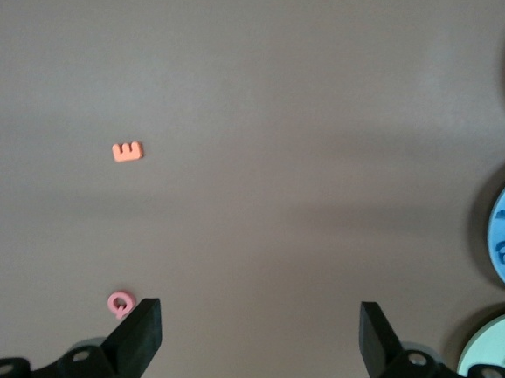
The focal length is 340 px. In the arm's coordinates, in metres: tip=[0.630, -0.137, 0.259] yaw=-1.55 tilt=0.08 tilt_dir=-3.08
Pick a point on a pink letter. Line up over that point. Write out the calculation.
Pink letter: pixel (122, 304)
Going straight down, the gripper lands at: (273, 203)
Gap right in the image ~ -0.207 m
Gap up in the image ~ -0.136 m
Image right, in the arm's axes = (cos(yaw), sin(yaw)) = (cos(-1.55), sin(-1.55)) = (0.021, -1.000)
Image up, in the arm's axes = (-sin(yaw), cos(yaw)) = (1.000, 0.021)
Move = gap right * image right + gap up * image up = -0.207 * (0.021, -1.000) + (-0.136) * (1.000, 0.021) = (-0.140, 0.204) m
Goal = tip + move = (0.630, -0.137) + (-0.140, 0.204) = (0.490, 0.067) m
Distance to move = sqrt((-0.140)**2 + 0.204**2) = 0.247 m
Lined up to begin with (within 0.02 m)? 0.247 >= 0.02, so no
